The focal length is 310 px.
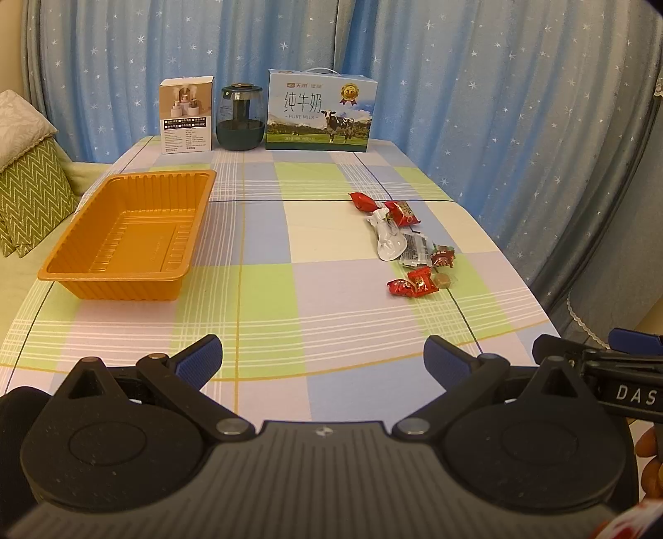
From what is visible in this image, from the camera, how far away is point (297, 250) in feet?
1.500

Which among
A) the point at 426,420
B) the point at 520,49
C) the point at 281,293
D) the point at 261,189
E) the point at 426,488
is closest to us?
the point at 426,488

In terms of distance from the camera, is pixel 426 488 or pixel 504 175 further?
pixel 504 175

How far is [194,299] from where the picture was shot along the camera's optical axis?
1.179 feet

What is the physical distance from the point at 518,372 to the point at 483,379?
0.017m

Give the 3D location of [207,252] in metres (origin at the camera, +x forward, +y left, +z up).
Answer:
(0.427, 0.167, 0.014)

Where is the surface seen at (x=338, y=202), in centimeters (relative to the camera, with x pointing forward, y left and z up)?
(57.9, -2.8, 11.3)

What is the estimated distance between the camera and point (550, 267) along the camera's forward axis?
3.991 ft

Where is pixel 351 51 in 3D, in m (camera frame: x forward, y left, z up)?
(0.830, -0.091, 0.682)

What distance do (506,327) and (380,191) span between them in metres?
0.379

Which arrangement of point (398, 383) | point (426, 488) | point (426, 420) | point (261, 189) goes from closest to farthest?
point (426, 488)
point (426, 420)
point (398, 383)
point (261, 189)

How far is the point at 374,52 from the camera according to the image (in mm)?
766

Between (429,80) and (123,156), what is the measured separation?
0.931 metres

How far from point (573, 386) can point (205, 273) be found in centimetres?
40.6

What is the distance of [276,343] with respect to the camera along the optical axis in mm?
329

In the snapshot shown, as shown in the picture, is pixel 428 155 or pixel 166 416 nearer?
pixel 166 416

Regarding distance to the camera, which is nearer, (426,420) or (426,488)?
(426,488)

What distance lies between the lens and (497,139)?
934mm

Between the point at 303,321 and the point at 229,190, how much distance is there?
33.5 cm

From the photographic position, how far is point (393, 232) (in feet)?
1.593

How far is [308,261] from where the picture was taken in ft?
1.443

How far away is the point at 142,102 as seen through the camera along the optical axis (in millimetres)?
927
